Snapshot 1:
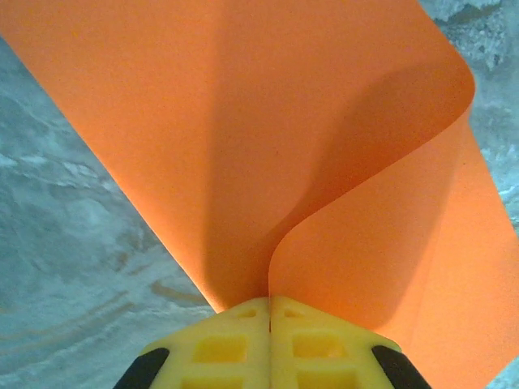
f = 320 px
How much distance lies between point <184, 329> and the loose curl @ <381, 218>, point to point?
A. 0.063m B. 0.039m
A
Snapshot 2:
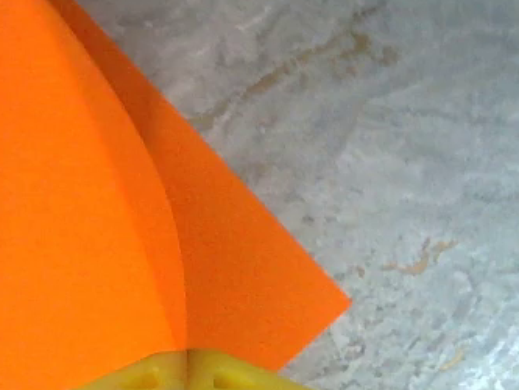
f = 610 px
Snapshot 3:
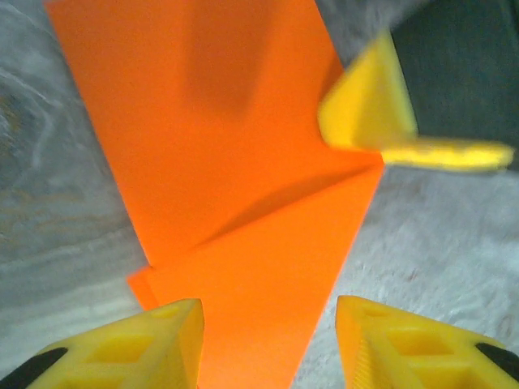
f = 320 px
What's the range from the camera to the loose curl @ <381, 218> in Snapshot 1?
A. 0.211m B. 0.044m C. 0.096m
C
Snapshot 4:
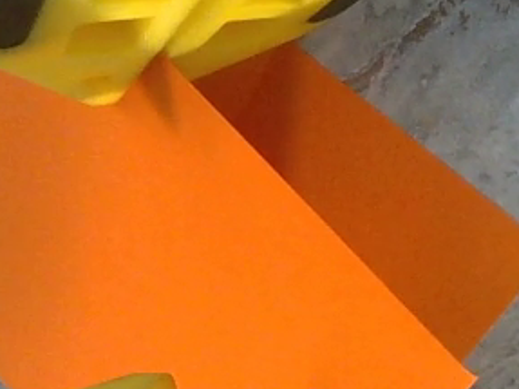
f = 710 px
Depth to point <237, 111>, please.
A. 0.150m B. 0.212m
A
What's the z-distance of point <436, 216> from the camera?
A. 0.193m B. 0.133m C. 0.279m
B
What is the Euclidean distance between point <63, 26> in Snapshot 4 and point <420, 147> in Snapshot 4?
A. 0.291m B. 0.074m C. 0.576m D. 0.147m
B
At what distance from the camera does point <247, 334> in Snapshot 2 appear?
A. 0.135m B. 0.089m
A
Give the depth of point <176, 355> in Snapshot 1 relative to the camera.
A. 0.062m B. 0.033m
A
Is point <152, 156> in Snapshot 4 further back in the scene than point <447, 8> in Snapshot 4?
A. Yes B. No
B
